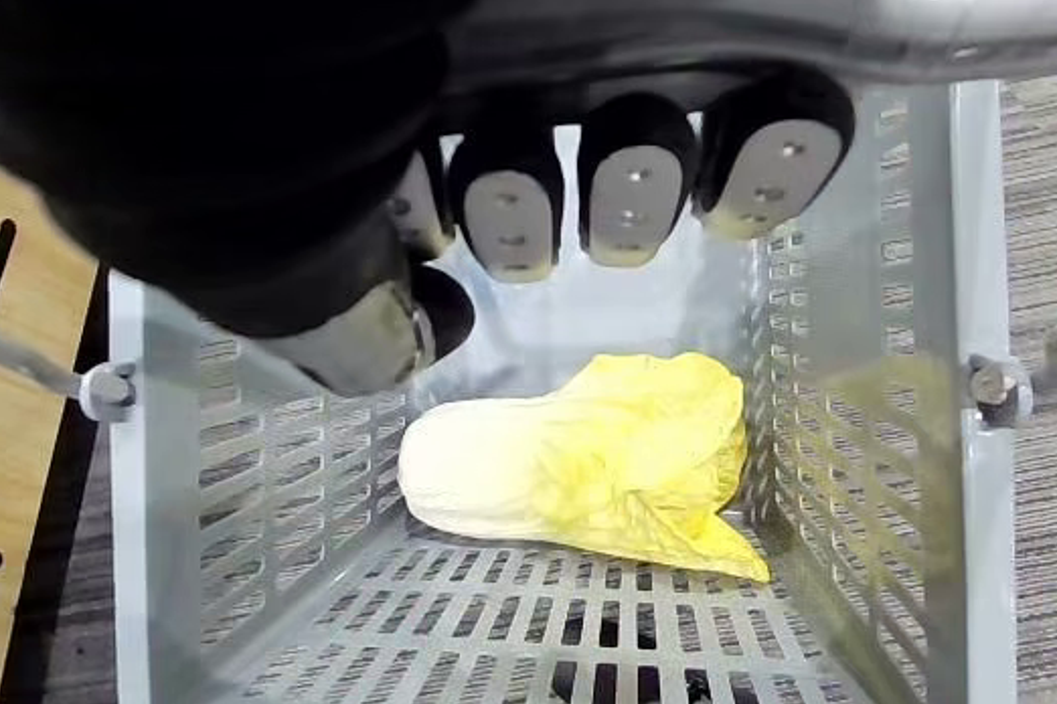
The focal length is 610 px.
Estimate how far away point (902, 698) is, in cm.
17.7
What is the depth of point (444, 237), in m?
0.10
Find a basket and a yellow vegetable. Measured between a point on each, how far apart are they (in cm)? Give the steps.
Basket: pixel (288, 607), depth: about 25.4 cm
Yellow vegetable: pixel (567, 480), depth: about 32.0 cm
Gap in the image plane: about 12.6 cm
Depth gap = 32.0 - 25.4 = 6.6 cm
Total distance = sqrt(gap in the image plane^2 + depth gap^2) = sqrt(12.6^2 + 6.6^2) = 14.2 cm
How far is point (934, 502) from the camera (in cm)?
15.7
